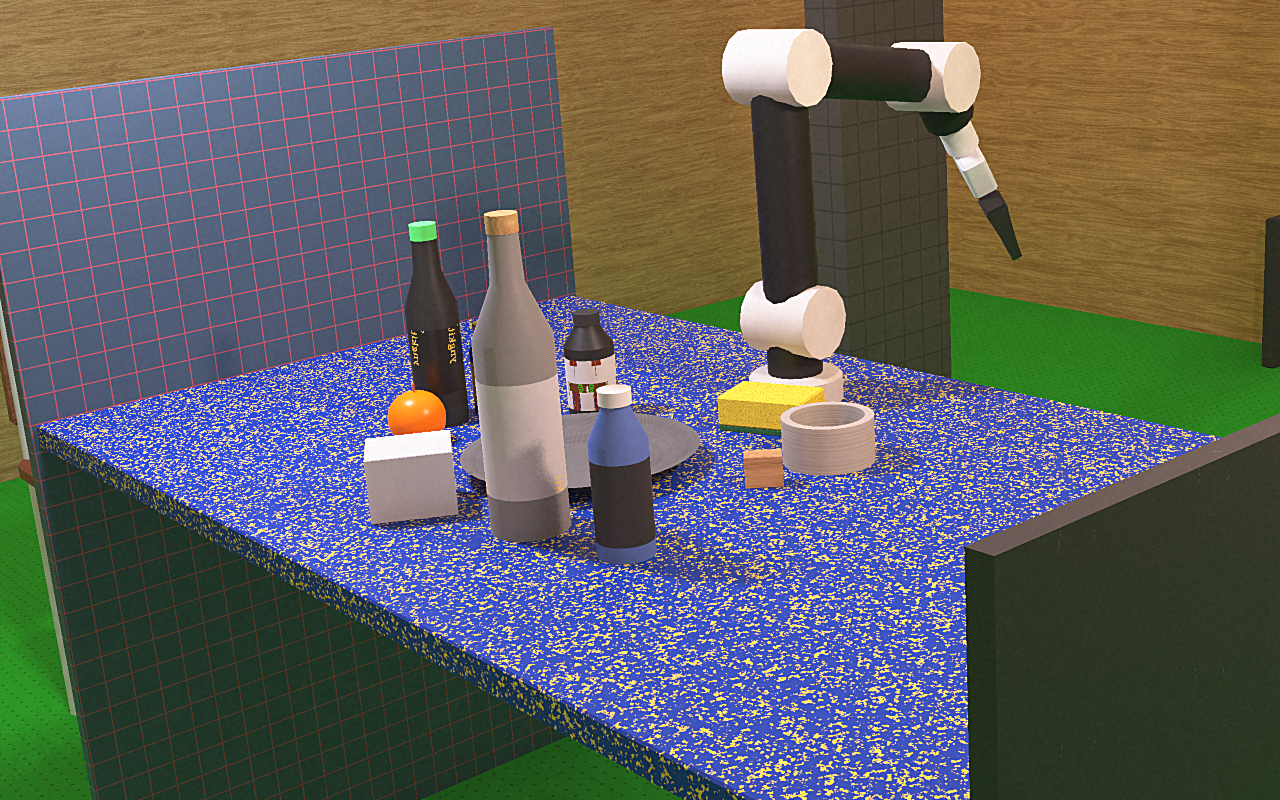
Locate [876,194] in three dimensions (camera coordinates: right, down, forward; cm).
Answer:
(40.4, -35.1, 293.5)

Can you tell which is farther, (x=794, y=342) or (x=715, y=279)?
(x=715, y=279)

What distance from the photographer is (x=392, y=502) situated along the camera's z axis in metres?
1.66

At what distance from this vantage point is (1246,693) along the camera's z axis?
1.06 metres

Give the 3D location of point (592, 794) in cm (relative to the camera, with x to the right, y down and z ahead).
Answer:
(-7.0, 58.3, 253.6)

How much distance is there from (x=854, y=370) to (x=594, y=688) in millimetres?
867

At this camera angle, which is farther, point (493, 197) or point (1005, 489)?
point (493, 197)

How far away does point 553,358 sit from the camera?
156.6 cm

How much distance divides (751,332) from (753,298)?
0.125 feet

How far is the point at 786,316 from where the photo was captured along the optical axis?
1.88 m

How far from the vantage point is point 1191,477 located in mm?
978

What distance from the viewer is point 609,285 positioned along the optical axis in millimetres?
5231

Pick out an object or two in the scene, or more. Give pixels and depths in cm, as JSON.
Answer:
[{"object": "bottle", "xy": [621, 480], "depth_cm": 149.4}]

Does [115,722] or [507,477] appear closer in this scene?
[507,477]

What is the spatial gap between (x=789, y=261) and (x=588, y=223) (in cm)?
330.2

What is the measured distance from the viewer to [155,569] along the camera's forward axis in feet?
7.30

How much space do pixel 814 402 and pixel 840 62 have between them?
0.37 meters

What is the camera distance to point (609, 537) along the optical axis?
4.963 feet
